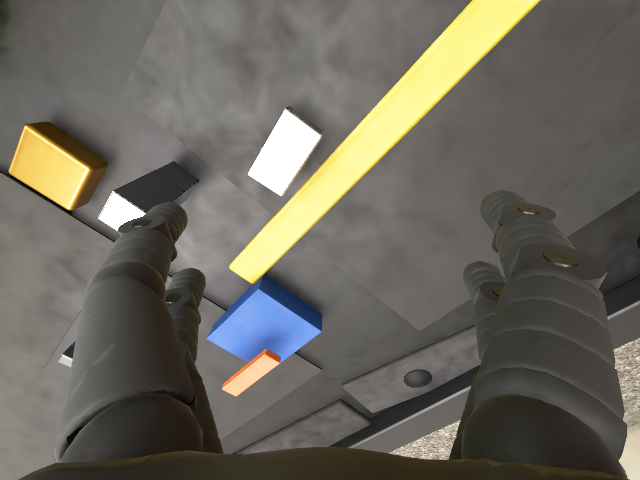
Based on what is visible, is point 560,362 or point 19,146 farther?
point 19,146

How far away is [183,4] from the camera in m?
0.281

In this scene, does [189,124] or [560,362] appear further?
[189,124]

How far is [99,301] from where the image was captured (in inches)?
2.51

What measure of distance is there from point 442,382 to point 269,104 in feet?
1.919

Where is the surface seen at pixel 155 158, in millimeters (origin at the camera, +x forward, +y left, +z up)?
(365, 216, 107)

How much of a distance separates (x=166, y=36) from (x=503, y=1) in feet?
1.119

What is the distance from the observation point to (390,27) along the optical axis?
0.285 m

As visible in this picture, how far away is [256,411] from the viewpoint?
62.8 centimetres

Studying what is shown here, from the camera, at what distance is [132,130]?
0.349 metres

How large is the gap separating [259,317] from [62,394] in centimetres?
55.0

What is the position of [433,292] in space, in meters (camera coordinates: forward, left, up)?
(0.450, -0.183, -0.085)

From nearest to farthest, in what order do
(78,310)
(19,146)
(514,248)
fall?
(514,248) → (19,146) → (78,310)

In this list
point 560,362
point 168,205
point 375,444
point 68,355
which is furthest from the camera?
point 375,444

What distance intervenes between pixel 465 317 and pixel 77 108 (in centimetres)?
63.9

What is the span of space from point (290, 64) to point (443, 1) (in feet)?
0.533

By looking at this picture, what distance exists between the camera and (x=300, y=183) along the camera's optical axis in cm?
36.8

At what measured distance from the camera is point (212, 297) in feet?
1.570

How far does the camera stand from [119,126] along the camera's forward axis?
1.138 feet

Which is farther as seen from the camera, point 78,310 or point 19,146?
point 78,310

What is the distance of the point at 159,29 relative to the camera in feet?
0.956

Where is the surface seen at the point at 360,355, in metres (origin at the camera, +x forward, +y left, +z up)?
(0.540, -0.078, -0.224)

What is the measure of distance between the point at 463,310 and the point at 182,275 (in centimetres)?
47.3
